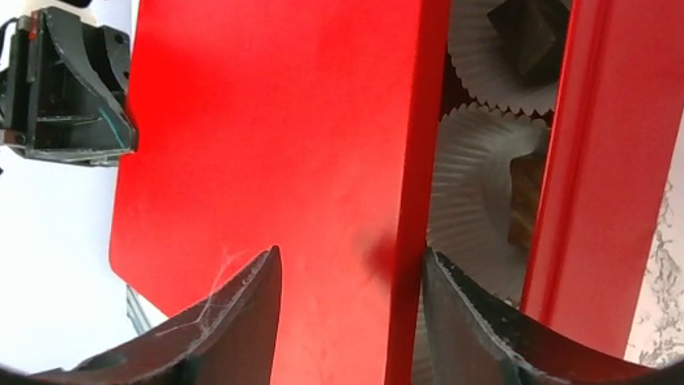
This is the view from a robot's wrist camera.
Operator: So, is the red lid near x=281, y=99 more than 1.6 centimeters away from the straight line the gripper's pointing along? (Y/N)
Robot: Y
Operator: Tell me whether the red lid near x=281, y=99 needs to go down or up in the image to reach the dark chocolate near x=529, y=28.
Robot: up
Operator: To get to the dark chocolate near x=529, y=28 in this view, which way must the red lid near x=281, y=99 slide, left or right?
Robot: right
Operator: Which way along the image's horizontal axis does the red box near x=620, y=138 need to go to meet the red lid near x=281, y=99? Reply with left or right.
Robot: left
Operator: To get to the red box near x=620, y=138, does the dark chocolate near x=529, y=28 need to travel up or down in the frame?
Robot: down
Operator: moving the gripper 0.8 centimeters forward: do the fingertips end up past the red box near x=620, y=138? (Y/N)
Robot: N
